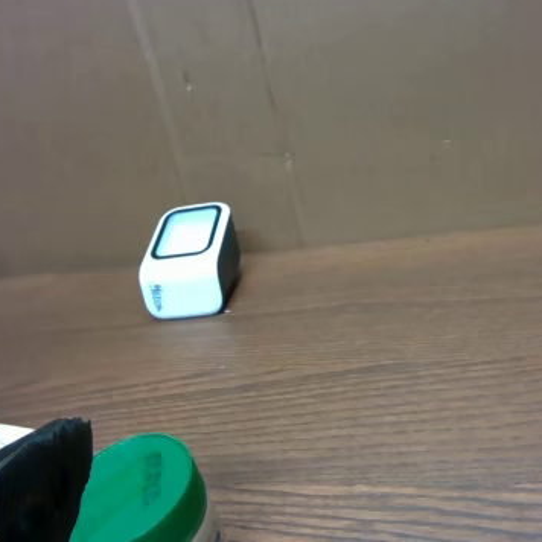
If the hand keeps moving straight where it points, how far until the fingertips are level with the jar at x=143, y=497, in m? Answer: 0.084 metres
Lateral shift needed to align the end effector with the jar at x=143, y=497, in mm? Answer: left 82 millimetres
